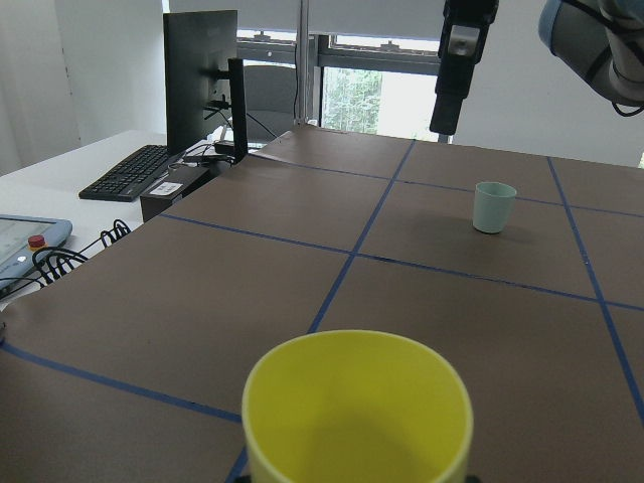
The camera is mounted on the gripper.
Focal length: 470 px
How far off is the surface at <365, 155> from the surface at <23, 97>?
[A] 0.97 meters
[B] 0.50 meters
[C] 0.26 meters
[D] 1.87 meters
D

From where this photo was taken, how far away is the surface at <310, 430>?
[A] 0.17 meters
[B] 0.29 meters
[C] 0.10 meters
A

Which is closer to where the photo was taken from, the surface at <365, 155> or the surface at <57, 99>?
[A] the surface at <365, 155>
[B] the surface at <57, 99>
A

